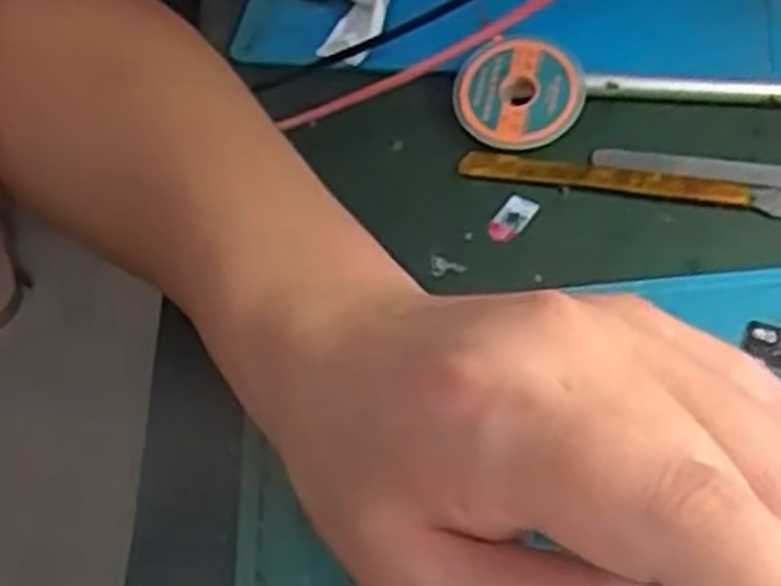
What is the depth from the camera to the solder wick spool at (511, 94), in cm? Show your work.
Edges: (453, 94), (586, 94)
Real size across the line of sight ≈ 4.7 cm
Size in the image = 586 - 453 = 133 px
Focal length ≈ 970 px
Distance = focal length · real size / size in the image = 970 · 4.7 / 133 = 34.3 cm
